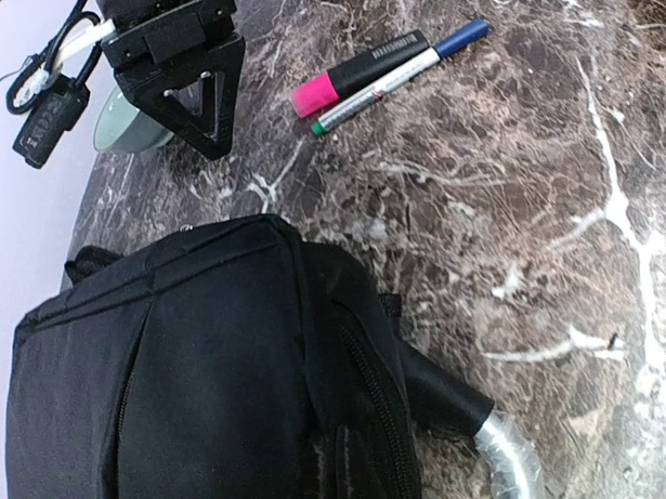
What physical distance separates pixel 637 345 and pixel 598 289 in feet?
0.11

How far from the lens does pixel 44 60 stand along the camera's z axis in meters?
0.13

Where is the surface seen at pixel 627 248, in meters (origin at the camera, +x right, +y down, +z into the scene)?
(0.143, 0.000, 0.141)

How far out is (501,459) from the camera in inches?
5.16

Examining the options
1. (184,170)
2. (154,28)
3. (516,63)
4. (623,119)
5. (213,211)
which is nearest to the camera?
(154,28)

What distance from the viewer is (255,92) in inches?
12.06

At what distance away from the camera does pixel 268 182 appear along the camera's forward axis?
26.5 centimetres

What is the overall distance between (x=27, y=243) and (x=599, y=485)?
2.088ft

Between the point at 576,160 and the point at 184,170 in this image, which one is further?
the point at 184,170

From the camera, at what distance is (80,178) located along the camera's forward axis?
475 mm

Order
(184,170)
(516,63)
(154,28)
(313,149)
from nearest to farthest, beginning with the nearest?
(154,28), (516,63), (313,149), (184,170)

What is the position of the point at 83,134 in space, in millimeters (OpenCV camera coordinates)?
(-390, -180, 474)

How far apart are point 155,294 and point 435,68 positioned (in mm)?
221

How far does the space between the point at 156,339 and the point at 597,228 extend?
22.2 cm

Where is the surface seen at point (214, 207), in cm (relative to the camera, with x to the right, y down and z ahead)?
(-9.5, -3.4, 28.7)

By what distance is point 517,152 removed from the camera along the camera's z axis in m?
0.18

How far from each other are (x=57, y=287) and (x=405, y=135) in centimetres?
51.9

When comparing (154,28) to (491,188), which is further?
(491,188)

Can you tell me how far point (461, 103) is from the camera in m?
0.21

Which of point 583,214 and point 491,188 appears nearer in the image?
point 583,214

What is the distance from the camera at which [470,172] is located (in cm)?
19.3

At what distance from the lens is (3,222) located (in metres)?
0.37

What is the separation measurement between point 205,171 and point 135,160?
148 millimetres
